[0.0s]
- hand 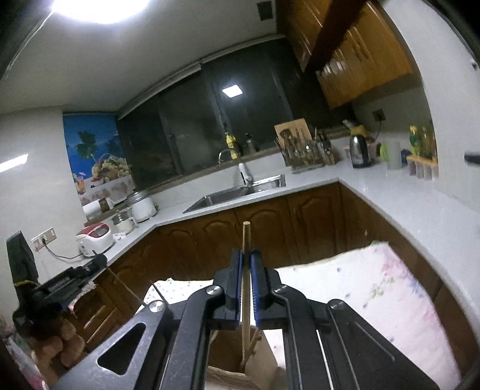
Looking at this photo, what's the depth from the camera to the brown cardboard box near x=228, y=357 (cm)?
21.6 cm.

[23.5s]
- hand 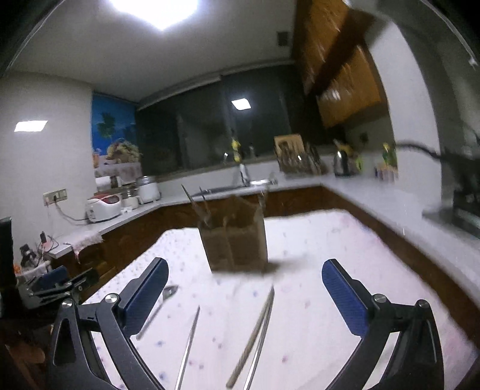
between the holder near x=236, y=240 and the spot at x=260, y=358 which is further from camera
The holder near x=236, y=240.

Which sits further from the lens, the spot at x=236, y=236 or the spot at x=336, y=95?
The spot at x=336, y=95.

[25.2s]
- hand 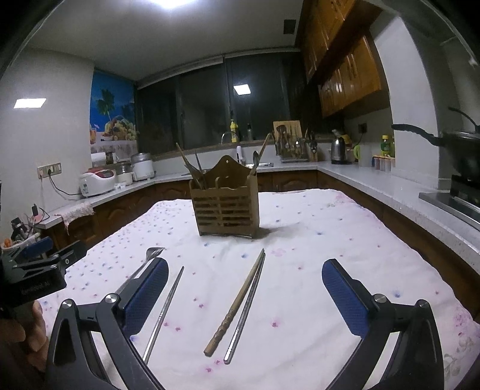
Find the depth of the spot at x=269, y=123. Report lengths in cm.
187.3 cm.

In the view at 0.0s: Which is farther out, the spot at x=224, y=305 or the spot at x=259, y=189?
The spot at x=259, y=189.

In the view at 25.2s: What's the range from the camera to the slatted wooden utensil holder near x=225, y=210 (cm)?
40.3 cm.

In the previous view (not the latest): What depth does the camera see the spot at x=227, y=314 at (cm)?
28.8 cm.

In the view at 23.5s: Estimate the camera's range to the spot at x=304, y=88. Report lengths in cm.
168.9 cm.

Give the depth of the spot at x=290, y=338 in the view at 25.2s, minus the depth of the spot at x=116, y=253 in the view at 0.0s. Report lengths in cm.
-81.8 cm.

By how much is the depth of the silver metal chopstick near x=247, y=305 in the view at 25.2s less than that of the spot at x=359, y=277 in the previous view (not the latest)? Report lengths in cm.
8.8 cm.

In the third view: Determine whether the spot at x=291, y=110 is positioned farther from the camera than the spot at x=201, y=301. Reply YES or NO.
YES.

